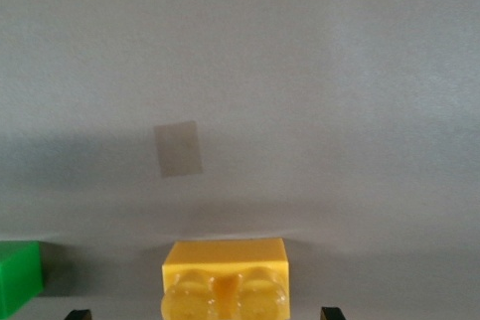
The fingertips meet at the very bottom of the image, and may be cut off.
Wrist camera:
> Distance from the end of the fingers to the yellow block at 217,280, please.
roughly 3 centimeters
